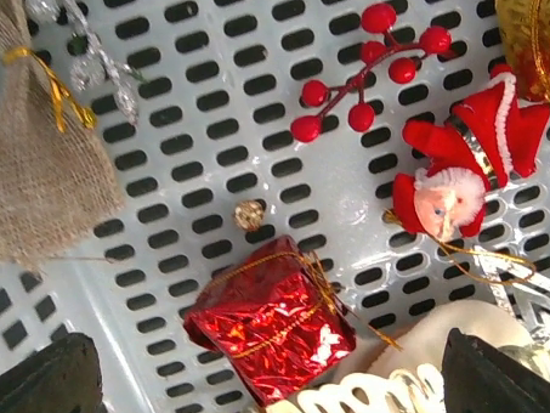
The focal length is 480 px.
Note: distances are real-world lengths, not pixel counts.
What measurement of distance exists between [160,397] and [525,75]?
165 millimetres

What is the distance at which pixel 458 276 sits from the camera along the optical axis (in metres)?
0.18

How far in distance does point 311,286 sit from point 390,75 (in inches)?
2.73

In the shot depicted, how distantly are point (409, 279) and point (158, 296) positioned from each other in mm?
89

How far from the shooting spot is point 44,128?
0.443 ft

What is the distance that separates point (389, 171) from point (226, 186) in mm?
55

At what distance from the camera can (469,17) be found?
15.1cm

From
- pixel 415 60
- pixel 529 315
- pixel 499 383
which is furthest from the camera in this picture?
pixel 529 315

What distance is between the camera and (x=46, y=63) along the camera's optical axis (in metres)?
0.14

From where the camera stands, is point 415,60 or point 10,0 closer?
point 10,0

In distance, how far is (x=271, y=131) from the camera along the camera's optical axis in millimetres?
155

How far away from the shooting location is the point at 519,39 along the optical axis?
5.55 inches

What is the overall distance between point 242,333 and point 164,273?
4.4cm

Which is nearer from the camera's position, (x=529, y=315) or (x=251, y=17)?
(x=251, y=17)

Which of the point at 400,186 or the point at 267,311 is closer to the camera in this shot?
the point at 267,311

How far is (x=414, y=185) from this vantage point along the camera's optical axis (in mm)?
151

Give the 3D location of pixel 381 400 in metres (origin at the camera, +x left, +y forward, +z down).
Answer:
(-0.035, 0.160, 0.064)

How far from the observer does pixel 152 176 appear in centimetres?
15.5

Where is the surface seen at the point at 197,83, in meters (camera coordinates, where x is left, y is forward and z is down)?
(0.024, 0.149, -0.039)

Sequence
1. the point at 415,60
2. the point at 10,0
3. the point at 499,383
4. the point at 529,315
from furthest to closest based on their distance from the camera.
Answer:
the point at 529,315 > the point at 415,60 > the point at 10,0 > the point at 499,383

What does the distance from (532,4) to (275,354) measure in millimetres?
122

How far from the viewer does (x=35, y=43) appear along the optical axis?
5.53 inches

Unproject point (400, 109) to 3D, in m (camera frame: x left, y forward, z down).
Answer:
(-0.041, 0.157, -0.032)
